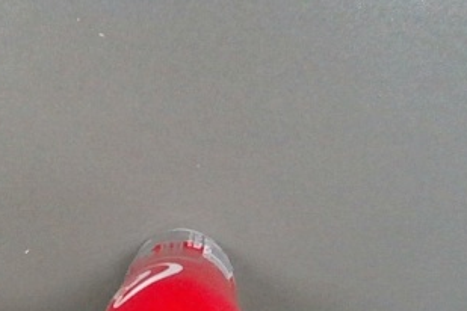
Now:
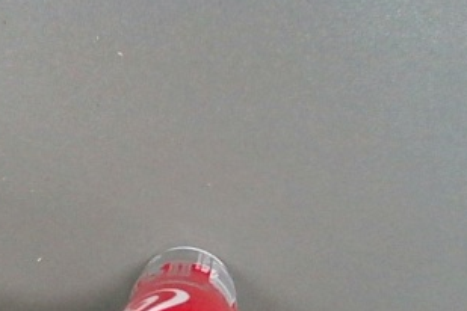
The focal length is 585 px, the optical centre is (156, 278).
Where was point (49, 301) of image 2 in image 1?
[38, 294]
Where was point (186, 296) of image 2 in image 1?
[180, 267]
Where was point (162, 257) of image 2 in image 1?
[153, 240]
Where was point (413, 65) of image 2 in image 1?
[400, 34]
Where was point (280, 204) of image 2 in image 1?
[272, 183]
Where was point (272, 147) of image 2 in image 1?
[261, 124]
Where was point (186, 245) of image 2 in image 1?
[177, 227]
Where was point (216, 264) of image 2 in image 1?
[209, 242]
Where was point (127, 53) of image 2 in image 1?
[109, 34]
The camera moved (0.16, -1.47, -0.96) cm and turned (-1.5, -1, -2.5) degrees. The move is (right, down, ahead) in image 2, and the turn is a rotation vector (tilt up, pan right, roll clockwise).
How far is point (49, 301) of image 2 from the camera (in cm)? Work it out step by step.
Same point in image 1: (38, 294)
Lens distortion: small
Without the rotation = (38, 294) rotated by (1.5, 1, 2.5) degrees = (48, 274)
Shift in y = 274 - 301 = -27 px
Pixels from centre = 274 - 278 = -4 px
Depth = (focal length * move down - pixels from centre * move ahead) / shift = (585 * (-1.47) - (-4) * (-0.96)) / (-27) = (-859.95 - 3.84) / (-27) = -863.79 / (-27) = 32.0 cm
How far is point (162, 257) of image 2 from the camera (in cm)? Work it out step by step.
Same point in image 1: (153, 240)
Lens distortion: small
Without the rotation = (153, 240) rotated by (1.5, 1, 2.5) degrees = (165, 225)
Shift in y = 225 - 257 = -32 px
Pixels from centre = 225 - 278 = -53 px
Depth = (focal length * move down - pixels from centre * move ahead) / shift = (585 * (-1.47) - (-53) * (-0.96)) / (-32) = (-859.95 - 50.88) / (-32) = -910.83 / (-32) = 28.5 cm
